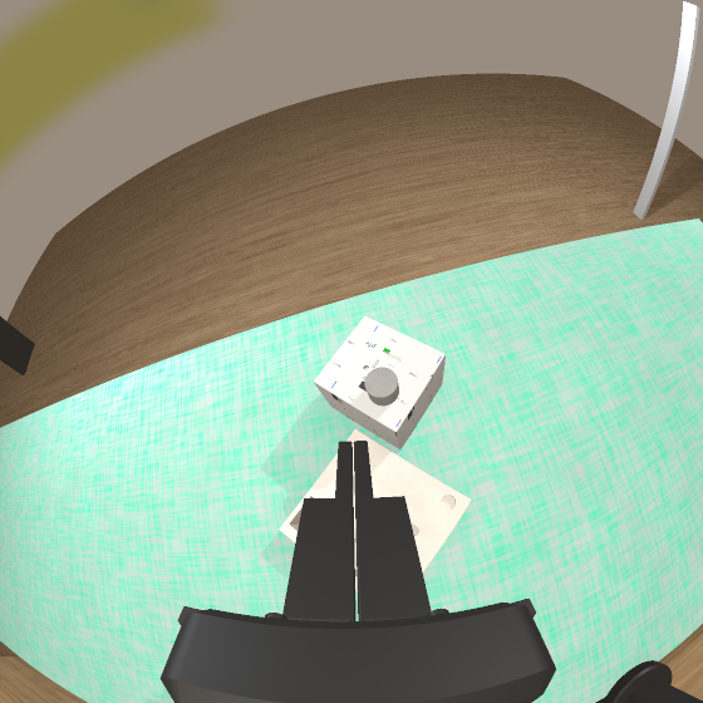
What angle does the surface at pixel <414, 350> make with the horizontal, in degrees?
0
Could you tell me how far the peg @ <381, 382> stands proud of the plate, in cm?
1.9
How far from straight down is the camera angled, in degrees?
33
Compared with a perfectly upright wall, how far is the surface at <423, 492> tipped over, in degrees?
90
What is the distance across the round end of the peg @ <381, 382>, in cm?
2.8
